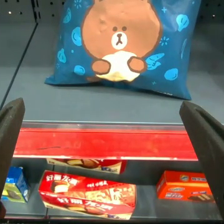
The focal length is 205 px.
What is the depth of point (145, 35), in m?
0.23
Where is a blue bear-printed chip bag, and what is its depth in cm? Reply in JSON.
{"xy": [121, 43], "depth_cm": 23.6}
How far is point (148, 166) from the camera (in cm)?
66.4
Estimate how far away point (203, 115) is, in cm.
10.5
